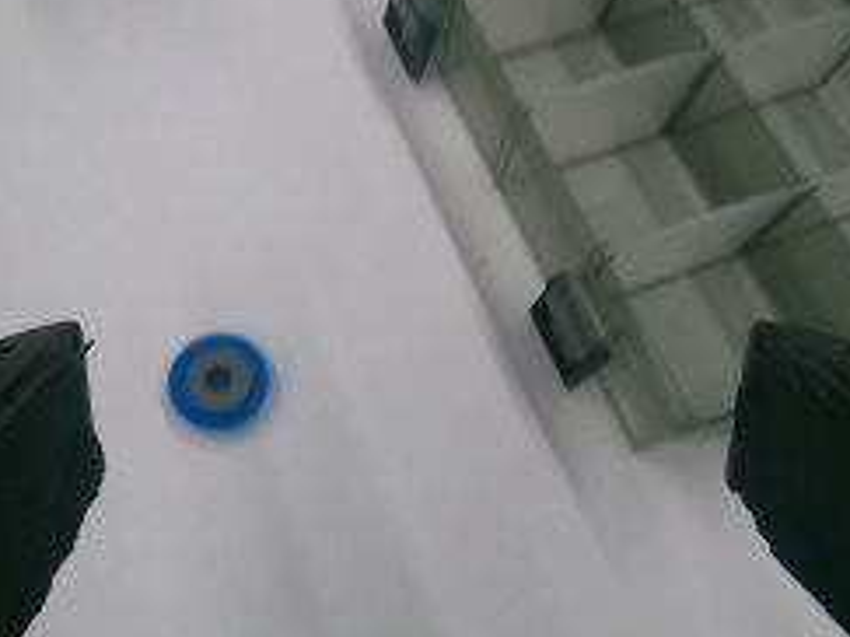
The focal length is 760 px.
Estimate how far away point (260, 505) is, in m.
0.21
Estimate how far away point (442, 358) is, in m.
0.23
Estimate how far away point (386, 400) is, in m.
0.22
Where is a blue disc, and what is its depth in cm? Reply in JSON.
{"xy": [222, 372], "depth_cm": 21.9}
